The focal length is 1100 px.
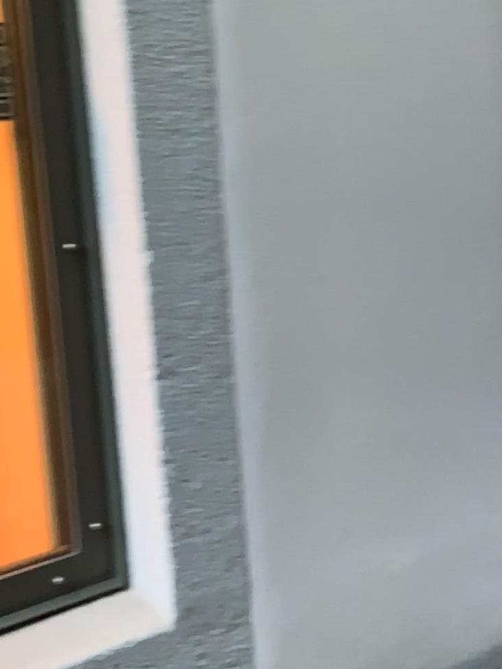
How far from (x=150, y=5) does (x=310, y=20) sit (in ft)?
0.94

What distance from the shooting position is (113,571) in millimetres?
1882

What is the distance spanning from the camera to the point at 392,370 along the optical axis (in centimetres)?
199

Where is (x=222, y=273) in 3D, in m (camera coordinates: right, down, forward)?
(-0.05, -0.10, 1.75)

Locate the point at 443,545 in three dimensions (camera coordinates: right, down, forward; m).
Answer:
(0.37, 0.40, 2.13)

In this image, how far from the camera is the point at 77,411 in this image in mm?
1847

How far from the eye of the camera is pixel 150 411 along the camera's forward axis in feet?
5.76

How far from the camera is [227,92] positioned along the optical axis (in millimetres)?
1703

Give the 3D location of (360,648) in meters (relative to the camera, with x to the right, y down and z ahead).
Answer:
(0.20, 0.57, 2.05)

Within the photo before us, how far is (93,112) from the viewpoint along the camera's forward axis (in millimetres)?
1674

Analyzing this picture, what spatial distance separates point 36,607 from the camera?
5.99ft

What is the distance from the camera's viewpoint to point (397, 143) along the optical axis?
1916mm

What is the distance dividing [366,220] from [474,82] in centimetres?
36

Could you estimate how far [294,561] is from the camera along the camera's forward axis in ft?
6.34
